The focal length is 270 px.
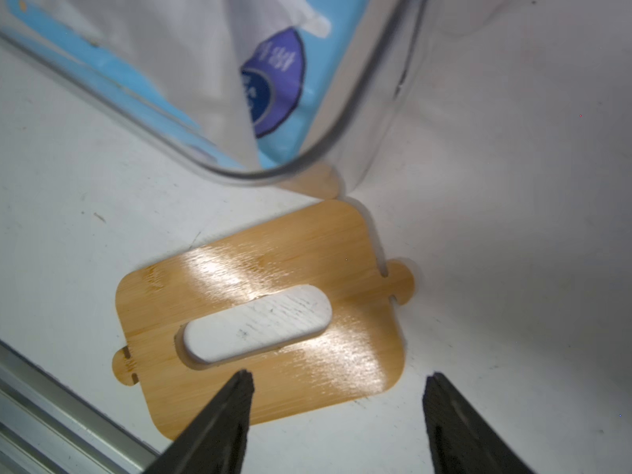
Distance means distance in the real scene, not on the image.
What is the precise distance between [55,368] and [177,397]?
0.102 metres

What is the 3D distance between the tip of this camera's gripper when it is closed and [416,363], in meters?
0.084

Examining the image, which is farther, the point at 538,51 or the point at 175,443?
the point at 538,51

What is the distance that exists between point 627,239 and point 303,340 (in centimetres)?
18.5

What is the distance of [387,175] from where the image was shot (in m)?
0.151

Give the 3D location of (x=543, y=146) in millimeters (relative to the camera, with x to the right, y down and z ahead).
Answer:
(123, -46, 135)

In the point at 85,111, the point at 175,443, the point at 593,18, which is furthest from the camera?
the point at 85,111

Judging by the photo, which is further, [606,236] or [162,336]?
[162,336]

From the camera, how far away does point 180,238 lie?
180mm

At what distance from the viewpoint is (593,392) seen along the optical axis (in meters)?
0.138

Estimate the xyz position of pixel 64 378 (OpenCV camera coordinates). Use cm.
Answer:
(-18.2, 9.6, 20.6)

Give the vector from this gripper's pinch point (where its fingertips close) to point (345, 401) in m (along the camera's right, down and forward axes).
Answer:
(0.011, 0.044, 0.067)

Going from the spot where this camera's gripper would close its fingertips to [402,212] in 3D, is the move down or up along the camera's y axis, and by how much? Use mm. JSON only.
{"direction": "up", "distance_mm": 64}

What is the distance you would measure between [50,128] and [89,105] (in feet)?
0.111

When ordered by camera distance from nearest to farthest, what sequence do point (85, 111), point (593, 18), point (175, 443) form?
point (175, 443) < point (593, 18) < point (85, 111)

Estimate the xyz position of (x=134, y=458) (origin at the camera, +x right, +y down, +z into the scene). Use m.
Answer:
(-0.130, 0.149, 0.201)

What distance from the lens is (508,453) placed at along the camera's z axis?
0.191 feet

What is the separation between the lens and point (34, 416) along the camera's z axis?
0.705ft

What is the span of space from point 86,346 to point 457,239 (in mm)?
259

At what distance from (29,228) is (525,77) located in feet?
1.082

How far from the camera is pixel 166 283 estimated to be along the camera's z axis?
0.179m

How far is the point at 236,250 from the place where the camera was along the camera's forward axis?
0.552 feet

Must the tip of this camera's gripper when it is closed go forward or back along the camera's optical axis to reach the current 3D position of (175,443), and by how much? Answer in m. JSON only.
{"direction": "back", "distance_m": 0.028}

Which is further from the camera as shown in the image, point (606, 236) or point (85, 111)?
point (85, 111)

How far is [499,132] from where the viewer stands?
0.454 feet

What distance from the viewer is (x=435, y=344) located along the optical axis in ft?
0.503

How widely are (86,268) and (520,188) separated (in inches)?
11.03
